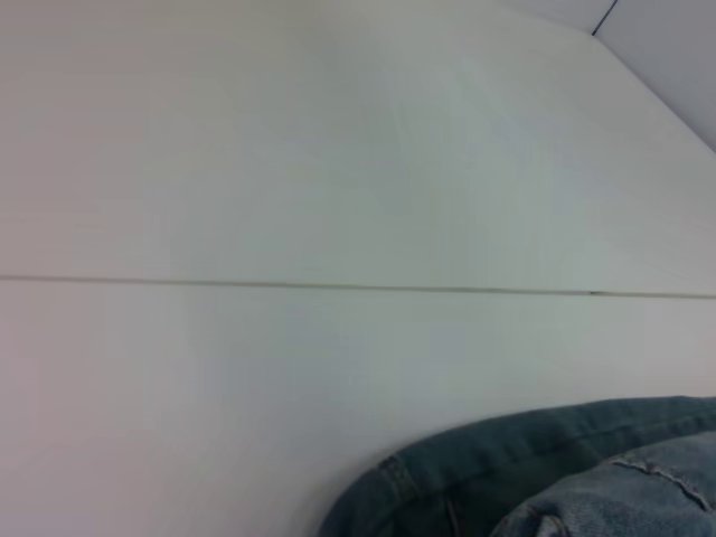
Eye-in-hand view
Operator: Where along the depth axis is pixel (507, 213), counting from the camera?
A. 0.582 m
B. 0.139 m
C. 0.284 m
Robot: A
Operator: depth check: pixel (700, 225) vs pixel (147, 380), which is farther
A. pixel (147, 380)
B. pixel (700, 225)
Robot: B
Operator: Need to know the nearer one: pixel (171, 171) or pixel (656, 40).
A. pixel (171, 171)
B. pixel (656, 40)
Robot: A
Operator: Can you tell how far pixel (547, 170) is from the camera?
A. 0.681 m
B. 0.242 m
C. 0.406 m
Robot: A
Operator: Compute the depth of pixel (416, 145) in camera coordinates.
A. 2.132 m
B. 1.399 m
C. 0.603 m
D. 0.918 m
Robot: C
